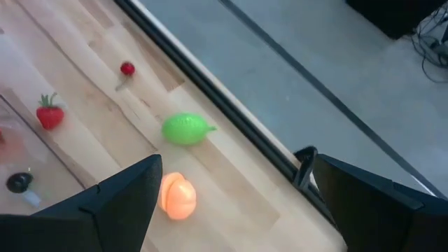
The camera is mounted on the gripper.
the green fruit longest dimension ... 85 mm.
